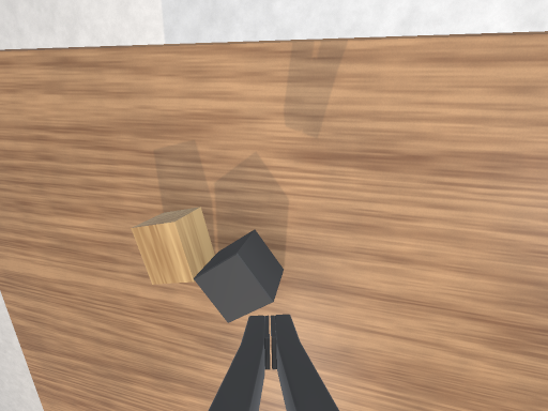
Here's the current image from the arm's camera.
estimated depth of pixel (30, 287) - 281 millimetres
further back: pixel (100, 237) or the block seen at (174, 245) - pixel (100, 237)
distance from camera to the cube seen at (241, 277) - 159 millimetres
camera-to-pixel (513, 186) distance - 148 millimetres
